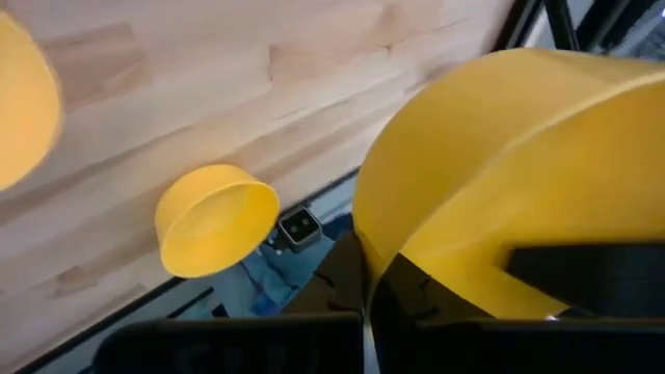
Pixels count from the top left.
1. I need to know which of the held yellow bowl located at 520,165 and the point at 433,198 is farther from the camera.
The held yellow bowl located at 520,165
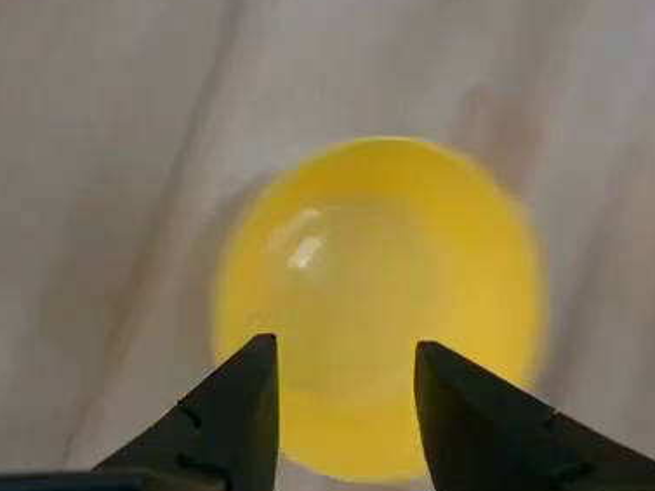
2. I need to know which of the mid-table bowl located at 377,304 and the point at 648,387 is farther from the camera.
The point at 648,387
